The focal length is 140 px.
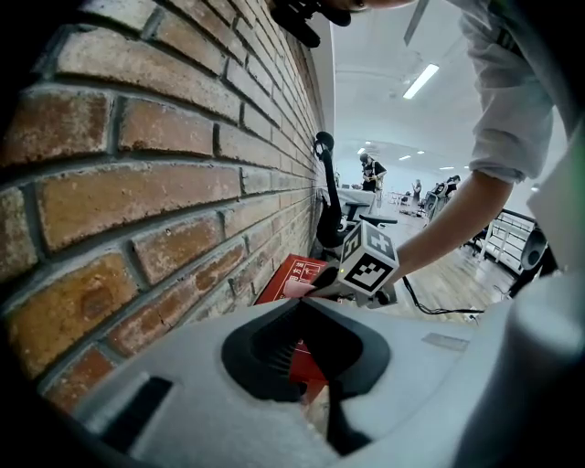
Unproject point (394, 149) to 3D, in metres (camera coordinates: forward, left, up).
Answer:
(3.057, -2.795, 2.304)

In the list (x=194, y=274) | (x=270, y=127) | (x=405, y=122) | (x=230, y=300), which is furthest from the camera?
(x=405, y=122)

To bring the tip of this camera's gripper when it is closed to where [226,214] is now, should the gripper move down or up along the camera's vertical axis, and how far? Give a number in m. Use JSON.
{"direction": "up", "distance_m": 0.079}

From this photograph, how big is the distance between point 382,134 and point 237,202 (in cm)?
420.1

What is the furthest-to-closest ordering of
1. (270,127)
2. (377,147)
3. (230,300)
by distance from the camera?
(377,147) → (270,127) → (230,300)

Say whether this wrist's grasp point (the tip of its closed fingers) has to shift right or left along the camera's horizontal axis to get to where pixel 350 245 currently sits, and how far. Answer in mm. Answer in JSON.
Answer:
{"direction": "right", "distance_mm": 80}

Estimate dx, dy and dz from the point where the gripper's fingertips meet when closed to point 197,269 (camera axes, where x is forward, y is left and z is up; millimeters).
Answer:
(41, 131, 5)

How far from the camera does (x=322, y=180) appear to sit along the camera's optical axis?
5.289 ft

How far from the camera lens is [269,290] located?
0.322m

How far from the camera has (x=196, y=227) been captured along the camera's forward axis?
0.146 meters

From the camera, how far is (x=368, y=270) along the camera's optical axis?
173 millimetres

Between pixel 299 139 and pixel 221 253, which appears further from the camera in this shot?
pixel 299 139

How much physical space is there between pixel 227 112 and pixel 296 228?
547 mm

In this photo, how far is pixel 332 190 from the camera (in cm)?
87.1

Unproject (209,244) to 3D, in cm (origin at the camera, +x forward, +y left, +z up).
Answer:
(16.9, 11.5, -1.8)

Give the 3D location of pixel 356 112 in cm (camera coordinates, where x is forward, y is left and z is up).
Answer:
(255.0, -148.7, 284.5)

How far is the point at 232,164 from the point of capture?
192 millimetres

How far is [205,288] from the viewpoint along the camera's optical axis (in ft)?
0.536

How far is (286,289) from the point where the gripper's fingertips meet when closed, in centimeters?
19.4

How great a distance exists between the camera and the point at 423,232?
17.5 cm

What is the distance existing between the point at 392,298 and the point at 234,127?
41.1 cm

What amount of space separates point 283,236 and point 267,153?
0.282 meters

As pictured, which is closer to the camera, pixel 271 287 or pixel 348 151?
pixel 271 287

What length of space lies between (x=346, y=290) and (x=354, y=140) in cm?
432.0

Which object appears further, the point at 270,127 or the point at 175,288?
the point at 270,127

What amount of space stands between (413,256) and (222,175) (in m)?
0.313

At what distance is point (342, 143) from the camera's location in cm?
344.0
